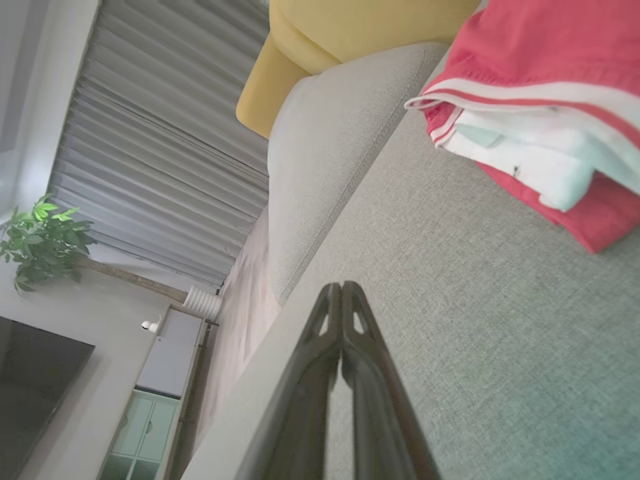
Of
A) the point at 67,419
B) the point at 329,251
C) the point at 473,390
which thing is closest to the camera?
the point at 473,390

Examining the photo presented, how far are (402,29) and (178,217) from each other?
359.3 cm

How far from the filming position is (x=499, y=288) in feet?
0.486

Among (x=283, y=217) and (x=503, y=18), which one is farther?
(x=283, y=217)

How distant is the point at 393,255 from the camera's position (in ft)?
0.772

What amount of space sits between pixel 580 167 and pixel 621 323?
56 mm

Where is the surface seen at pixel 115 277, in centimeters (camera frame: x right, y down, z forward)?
(-198.3, 37.1, 326.4)

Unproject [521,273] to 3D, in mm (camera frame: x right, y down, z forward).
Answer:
(91, 15, 142)

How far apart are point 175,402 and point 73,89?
9.588ft

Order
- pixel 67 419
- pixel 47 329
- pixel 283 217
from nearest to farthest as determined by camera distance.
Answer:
pixel 283 217 < pixel 67 419 < pixel 47 329

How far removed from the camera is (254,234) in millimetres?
3613

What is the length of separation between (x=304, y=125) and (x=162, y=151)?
2930 mm

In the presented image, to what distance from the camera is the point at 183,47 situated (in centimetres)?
317.7

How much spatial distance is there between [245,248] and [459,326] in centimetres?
366.5

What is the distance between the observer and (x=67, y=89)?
3128 mm

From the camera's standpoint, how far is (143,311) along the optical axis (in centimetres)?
321.2

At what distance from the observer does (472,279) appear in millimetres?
164

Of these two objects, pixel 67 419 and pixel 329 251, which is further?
pixel 67 419

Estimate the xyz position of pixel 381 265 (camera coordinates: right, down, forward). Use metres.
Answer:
(0.046, 0.019, 0.243)

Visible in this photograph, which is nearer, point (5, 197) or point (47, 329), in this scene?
point (47, 329)

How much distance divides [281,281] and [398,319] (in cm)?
46.2

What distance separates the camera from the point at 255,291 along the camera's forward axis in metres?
2.374

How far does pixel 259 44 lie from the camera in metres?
3.229
